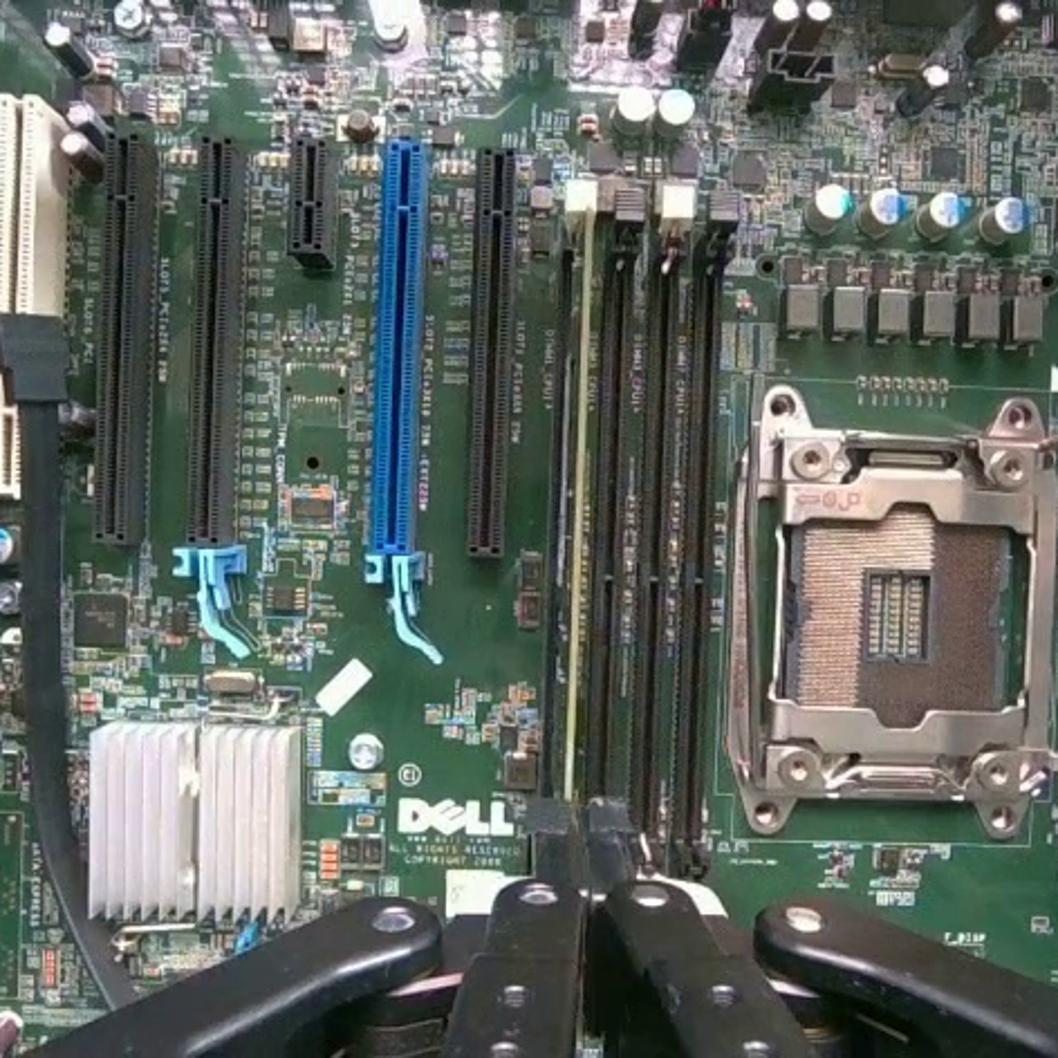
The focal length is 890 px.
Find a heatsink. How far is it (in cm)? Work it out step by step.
Pixel: (193, 828)
Edges: (90, 821), (299, 821)
Span in pixels = 299 - 90 = 209 px
Actual span ≈ 4.5 cm
Distance = focal length · actual span / span in pixels = 890 · 4.5 / 209 = 19.2 cm
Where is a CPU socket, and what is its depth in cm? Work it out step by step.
Pixel: (897, 565)
Edges: (890, 798), (900, 435)
Span in pixels = √((900 - 890)² + (798 - 435)²) = 363 px
Actual span ≈ 8.3 cm
Distance = focal length · actual span / span in pixels = 890 · 8.3 / 363 = 20.3 cm
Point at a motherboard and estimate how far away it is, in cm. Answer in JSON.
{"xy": [379, 294], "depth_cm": 19.6}
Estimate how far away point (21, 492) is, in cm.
18.3
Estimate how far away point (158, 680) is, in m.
0.20
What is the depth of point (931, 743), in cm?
20.0
